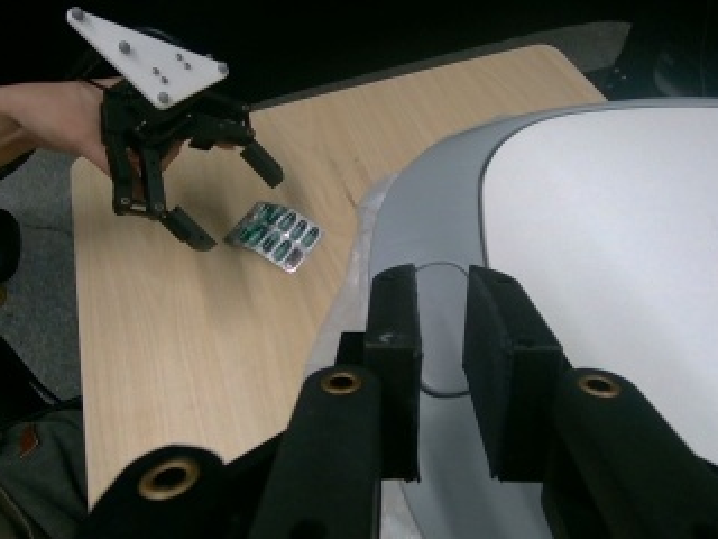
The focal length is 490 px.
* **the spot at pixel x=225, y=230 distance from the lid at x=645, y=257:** 40.2 centimetres
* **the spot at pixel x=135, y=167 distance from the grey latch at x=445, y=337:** 32.7 centimetres
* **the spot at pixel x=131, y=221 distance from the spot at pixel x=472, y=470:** 46.8 centimetres
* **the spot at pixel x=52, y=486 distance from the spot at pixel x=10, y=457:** 5.7 centimetres
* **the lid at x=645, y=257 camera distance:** 14.2 centimetres
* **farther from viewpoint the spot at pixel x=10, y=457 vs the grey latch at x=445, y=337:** the spot at pixel x=10, y=457
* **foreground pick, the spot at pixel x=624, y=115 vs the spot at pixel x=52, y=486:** the spot at pixel x=624, y=115
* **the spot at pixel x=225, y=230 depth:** 48.0 centimetres
